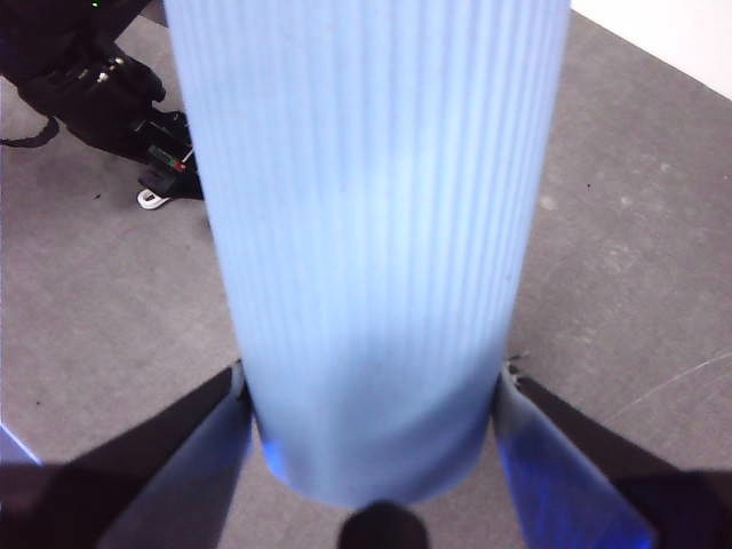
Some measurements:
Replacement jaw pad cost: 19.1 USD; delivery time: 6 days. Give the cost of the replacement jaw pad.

19.1 USD

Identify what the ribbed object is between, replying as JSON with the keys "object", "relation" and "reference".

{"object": "ribbed pale blue cup", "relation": "between", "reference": "gripper jaws"}

From the camera, how far is the surface at x=53, y=337?

359 millimeters.

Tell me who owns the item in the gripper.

The photo can't show who owns it.

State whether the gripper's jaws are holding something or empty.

Holding something

Compute the depth of the cup at x=366, y=229 in camera coordinates.

78 millimeters.

